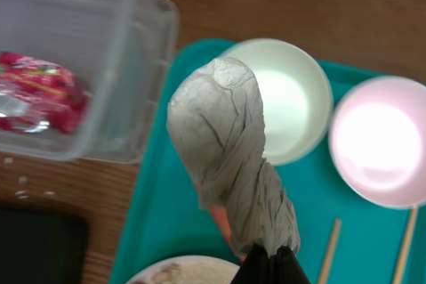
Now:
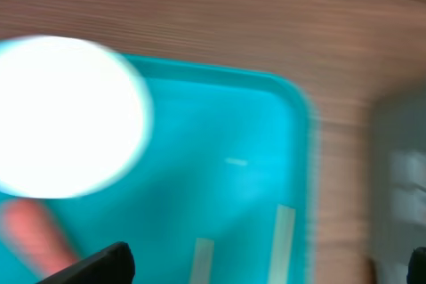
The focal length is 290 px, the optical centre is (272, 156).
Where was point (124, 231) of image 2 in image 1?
hidden
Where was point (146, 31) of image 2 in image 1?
[307, 36]
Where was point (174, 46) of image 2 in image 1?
[329, 50]
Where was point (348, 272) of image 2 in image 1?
out of view
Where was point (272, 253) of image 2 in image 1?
[396, 244]
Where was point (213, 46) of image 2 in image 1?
[362, 53]
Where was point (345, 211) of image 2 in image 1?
out of view
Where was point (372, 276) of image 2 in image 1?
out of view
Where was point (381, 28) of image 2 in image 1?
out of view
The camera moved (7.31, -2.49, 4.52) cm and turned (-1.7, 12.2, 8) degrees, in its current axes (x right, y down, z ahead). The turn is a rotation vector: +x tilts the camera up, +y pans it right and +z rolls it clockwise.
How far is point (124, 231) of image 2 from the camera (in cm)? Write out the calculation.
Same point in image 1: hidden, so can't triangulate
Depth ~ 25.2 cm
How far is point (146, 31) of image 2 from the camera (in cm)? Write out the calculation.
Same point in image 1: (307, 36)
Lens distortion: small
With the camera's turn undone = (307, 36) rotated by (1.7, -12.2, -8) degrees = (227, 26)
Shift in x = 227 - 146 = 81 px
Pixels from centre = 227 - 272 = -45 px
Depth = (focal length * move right - pixels from centre * move ahead) / shift = (290 * 7.31 - (-45) * 4.52) / 81 = (2119.9 - (-203.4)) / 81 = 2323.3 / 81 = 28.7 cm
